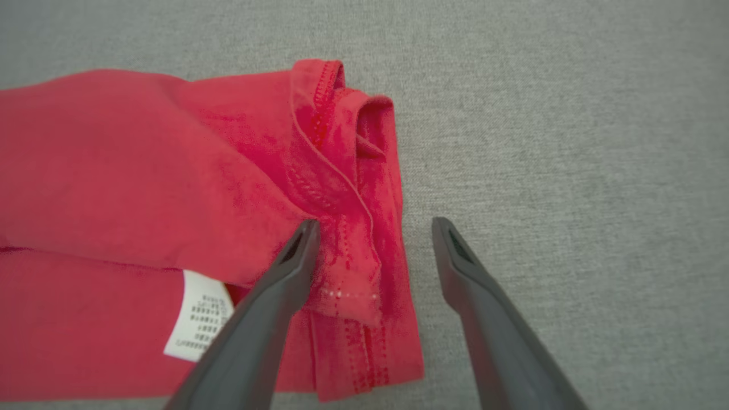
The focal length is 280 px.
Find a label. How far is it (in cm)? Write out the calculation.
Position in the image: (197, 324)
Edge pixels: (191, 361), (211, 278)
Size in the image = √((211 - 191)² + (361 - 278)²) = 85 px
Actual size ≈ 2.9 cm
Distance from the camera = focal length × actual size / size in the image = 280 × 2.9 / 85 = 9.6 cm
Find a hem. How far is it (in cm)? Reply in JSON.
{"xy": [353, 170], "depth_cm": 10.4}
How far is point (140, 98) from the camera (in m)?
0.112
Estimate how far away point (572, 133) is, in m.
0.122
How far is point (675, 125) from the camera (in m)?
0.122
